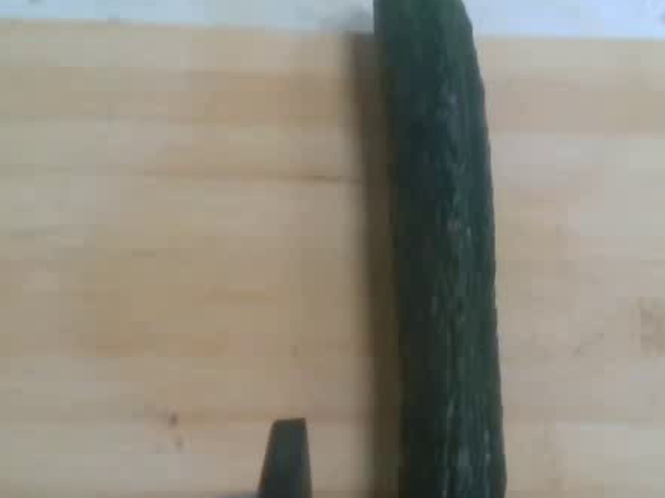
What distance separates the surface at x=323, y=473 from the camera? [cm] approximately 30.7 cm
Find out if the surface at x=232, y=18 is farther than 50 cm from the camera no
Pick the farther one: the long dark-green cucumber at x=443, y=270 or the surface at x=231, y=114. the surface at x=231, y=114
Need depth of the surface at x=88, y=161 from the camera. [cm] approximately 34.4 cm
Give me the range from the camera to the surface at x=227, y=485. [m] approximately 0.302 m
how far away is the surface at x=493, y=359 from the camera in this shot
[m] approximately 0.307 m
